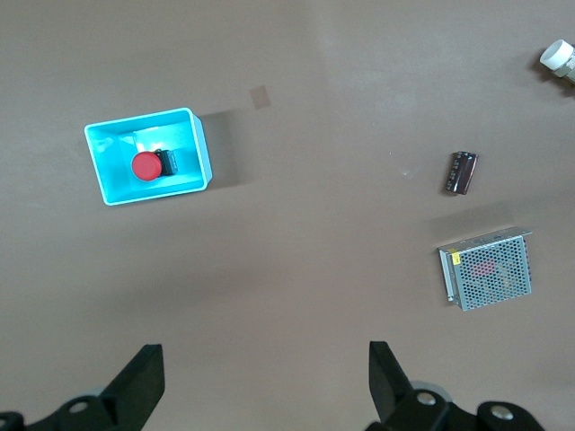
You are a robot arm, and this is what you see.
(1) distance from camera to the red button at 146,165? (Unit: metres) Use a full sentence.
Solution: Looking through the camera, the red button at 146,165 is about 0.449 metres away.
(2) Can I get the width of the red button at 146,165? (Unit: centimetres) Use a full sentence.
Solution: The real-world width of the red button at 146,165 is close to 3.7 centimetres.
